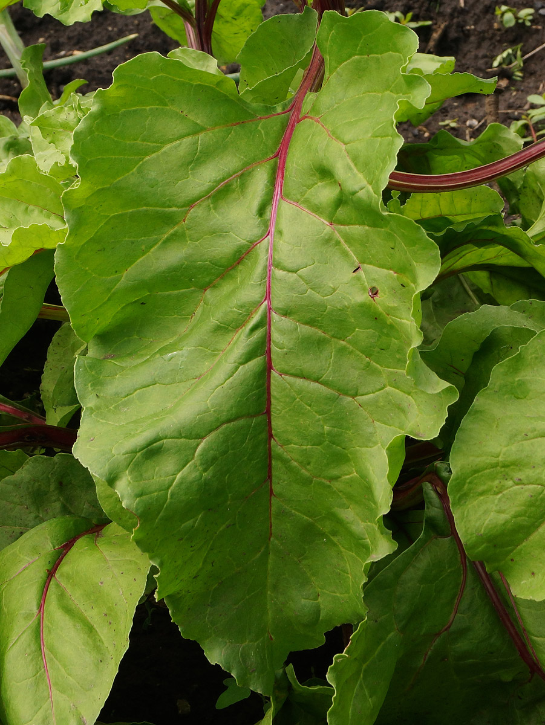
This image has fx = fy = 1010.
| length estimate for the crinkled leaf surface at pixel (250, 337) | 8.1 inches |
| the crinkled leaf surface at pixel (250, 337) distance from the shaded leaf at pixel (60, 377) | 5.2 inches |
| estimated depth of the crinkled leaf surface at pixel (250, 337) | 12.2 inches |
| larger camera distance the shaded leaf at pixel (60, 377) or the red midrib at pixel (271, 251) | The shaded leaf |
